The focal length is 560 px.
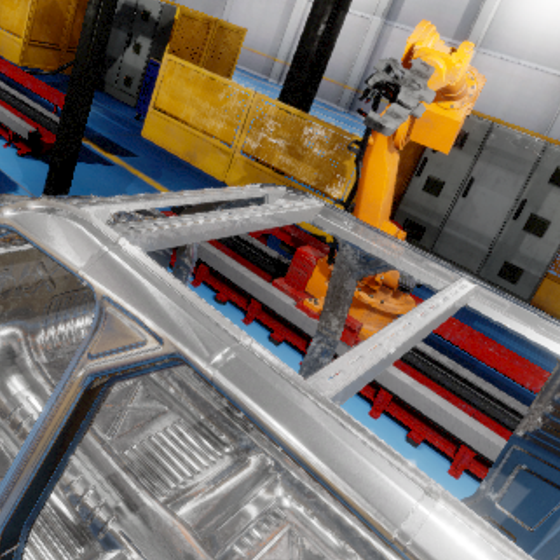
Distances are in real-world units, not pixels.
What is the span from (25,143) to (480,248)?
6.31 m

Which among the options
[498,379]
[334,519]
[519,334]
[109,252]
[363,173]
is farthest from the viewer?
[498,379]

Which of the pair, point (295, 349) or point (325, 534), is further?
point (295, 349)

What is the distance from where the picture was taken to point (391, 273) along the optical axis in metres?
4.31

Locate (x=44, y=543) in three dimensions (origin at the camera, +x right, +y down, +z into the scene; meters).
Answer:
(-0.95, 1.04, 2.31)

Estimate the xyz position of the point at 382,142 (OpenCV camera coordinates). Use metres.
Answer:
(0.68, -0.95, 3.79)

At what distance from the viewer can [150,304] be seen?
1261mm

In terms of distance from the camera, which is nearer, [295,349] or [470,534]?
[470,534]

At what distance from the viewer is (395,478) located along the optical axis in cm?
105

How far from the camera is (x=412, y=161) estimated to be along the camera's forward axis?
8988 mm

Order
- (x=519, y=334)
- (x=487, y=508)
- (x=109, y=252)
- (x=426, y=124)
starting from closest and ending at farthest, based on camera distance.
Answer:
(x=109, y=252)
(x=519, y=334)
(x=487, y=508)
(x=426, y=124)

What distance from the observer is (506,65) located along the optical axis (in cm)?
2103

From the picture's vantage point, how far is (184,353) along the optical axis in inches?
46.9

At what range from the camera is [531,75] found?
2072cm

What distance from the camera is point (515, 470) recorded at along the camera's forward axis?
251 cm

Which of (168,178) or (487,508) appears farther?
(168,178)

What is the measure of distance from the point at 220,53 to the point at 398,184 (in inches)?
178

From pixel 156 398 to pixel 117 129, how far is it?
7.04 metres

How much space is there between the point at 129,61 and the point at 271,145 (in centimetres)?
483

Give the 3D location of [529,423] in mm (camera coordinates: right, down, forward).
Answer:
(945, 525, 2413)

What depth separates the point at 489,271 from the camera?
8.21 metres

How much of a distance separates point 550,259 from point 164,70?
6379 mm

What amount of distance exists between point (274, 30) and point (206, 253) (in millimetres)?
23335
